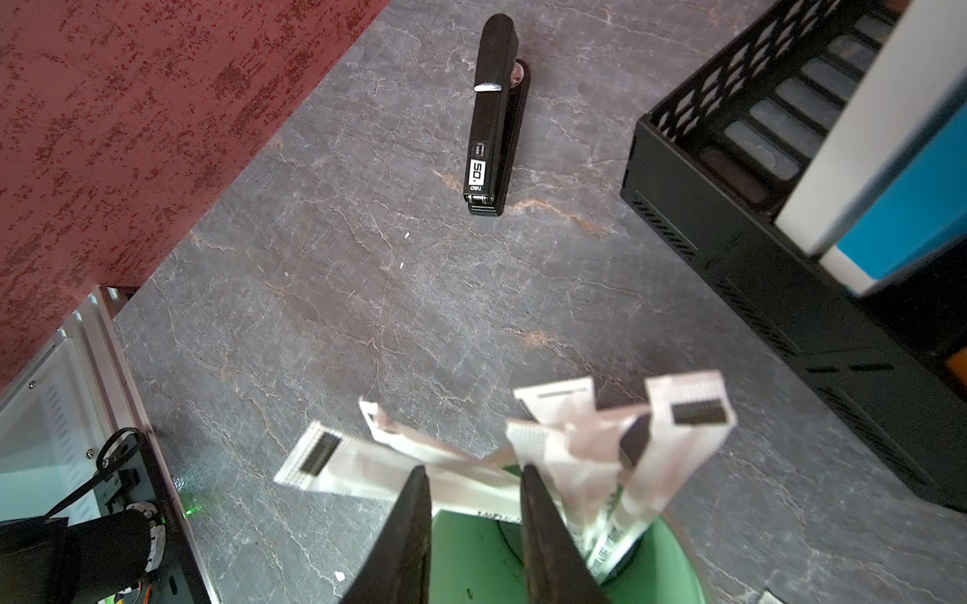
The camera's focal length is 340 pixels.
Input: After a 5.7 inches push forward along its pointing axis, is the end effector still shy of the black stapler seen at (x=501, y=78)? (Y/N)
Output: Y
Input: Which horizontal and vertical shift centers the end effector on the black stapler seen at (x=501, y=78)? Answer in inches.
Output: 0.7 inches to the right; 4.4 inches up
